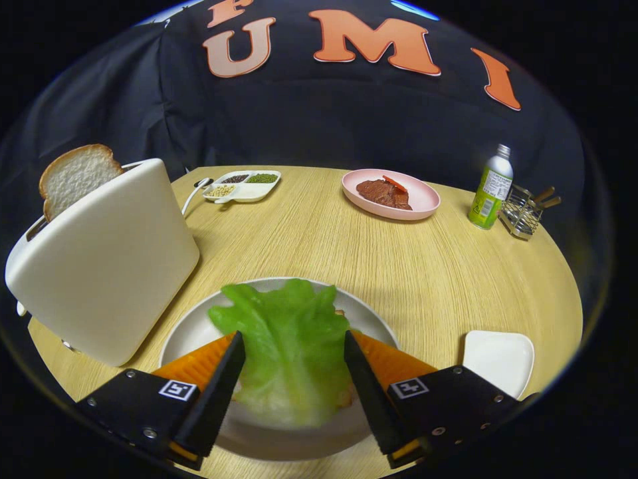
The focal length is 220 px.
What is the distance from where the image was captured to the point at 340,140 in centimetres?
63.0

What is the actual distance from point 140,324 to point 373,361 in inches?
8.61

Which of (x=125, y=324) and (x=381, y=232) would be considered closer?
(x=125, y=324)

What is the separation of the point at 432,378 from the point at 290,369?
0.300ft

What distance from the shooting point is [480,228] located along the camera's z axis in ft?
1.223

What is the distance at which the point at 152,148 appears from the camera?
63.0cm

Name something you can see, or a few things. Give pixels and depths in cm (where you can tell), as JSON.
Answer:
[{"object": "green lettuce leaf", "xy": [286, 344], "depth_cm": 13.1}, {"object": "small white square tray", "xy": [499, 359]}, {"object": "round wooden table", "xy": [428, 266], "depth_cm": 28.2}, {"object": "white round plate", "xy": [182, 336], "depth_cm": 15.1}, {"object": "bread", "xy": [343, 398]}, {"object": "wire rack", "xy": [522, 212]}]

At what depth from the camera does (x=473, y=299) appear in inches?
8.84

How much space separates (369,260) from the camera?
29.3 cm

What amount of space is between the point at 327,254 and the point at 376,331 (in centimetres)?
15.1

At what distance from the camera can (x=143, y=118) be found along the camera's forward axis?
0.520 metres

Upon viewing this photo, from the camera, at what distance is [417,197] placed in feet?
1.478

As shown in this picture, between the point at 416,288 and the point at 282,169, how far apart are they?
19.91 inches

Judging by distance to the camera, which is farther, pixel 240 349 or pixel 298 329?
pixel 298 329

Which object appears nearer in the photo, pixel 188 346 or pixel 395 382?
pixel 395 382

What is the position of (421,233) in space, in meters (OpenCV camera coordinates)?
(0.178, -0.013, 0.350)

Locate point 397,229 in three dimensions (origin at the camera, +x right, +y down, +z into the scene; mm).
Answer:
(135, -21, 359)

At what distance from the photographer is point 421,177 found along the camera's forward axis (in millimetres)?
628
